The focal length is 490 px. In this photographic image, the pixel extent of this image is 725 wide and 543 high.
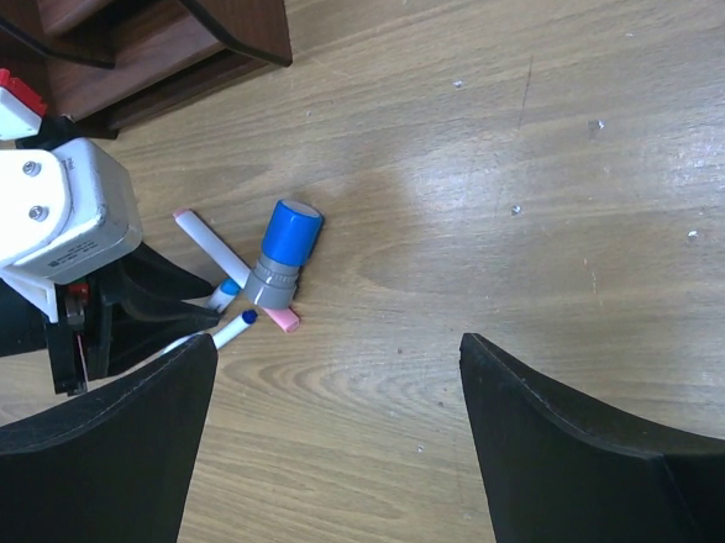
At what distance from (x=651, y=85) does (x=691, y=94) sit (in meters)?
0.015

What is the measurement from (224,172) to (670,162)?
25.3cm

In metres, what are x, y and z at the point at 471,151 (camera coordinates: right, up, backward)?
(0.053, 0.059, -0.239)

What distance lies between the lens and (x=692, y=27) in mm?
190

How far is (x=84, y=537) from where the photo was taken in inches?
3.02

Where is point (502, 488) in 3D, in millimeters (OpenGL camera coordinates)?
(31, -48, -107)

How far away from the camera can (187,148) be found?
341mm

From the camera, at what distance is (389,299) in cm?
27.1

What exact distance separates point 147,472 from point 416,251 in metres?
0.184

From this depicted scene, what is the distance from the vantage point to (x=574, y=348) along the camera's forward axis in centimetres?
22.4

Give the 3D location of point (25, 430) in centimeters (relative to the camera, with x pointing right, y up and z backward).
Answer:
(-5.6, -2.6, -7.8)

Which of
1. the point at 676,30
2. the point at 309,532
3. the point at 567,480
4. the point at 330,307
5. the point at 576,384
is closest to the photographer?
the point at 567,480

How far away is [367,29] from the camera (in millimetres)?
261

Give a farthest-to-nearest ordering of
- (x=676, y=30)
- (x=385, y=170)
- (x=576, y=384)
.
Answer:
1. (x=385, y=170)
2. (x=576, y=384)
3. (x=676, y=30)

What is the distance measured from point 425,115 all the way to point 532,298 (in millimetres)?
106

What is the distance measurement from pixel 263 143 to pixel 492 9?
15.1cm

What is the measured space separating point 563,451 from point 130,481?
0.262 feet

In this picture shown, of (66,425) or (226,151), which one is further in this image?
(226,151)

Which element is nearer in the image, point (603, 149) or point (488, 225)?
point (603, 149)

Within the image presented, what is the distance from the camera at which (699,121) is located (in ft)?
0.629

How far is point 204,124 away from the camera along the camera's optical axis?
0.330 meters

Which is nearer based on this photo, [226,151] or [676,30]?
[676,30]

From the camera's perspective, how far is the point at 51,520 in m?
0.069
